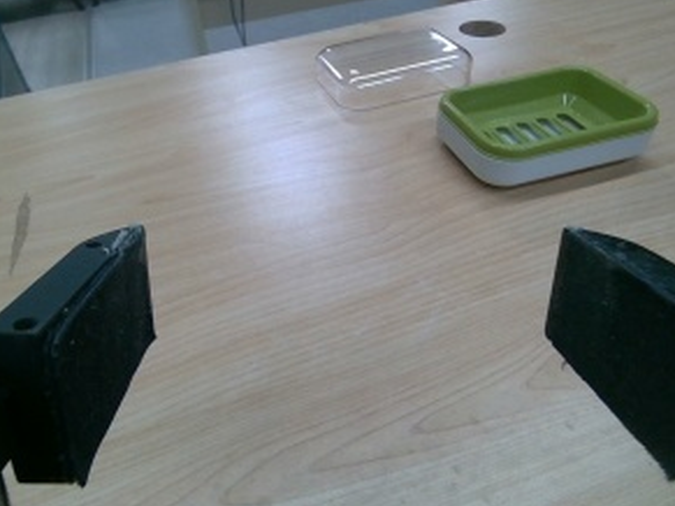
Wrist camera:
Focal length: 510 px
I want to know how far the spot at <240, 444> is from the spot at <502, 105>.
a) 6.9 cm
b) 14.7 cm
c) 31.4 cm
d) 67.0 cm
c)

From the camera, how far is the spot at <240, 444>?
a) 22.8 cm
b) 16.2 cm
a)

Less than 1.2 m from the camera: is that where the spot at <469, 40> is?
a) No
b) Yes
b)

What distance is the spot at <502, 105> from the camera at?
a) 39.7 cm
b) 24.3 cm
a)

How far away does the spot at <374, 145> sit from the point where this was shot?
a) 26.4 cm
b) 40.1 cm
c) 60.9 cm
b)

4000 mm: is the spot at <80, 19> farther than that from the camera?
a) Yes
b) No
b)

